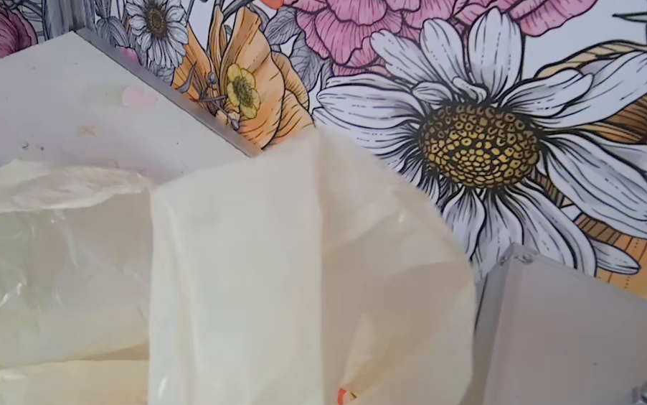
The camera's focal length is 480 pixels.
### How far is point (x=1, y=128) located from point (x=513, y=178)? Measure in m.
0.568 m

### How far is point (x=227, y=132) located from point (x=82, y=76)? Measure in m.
0.222 m

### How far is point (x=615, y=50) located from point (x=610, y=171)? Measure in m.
0.087 m

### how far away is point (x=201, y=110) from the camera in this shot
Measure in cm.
68.9 cm

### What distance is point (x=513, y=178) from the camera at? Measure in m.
0.500 m

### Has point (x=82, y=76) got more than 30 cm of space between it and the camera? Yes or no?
yes

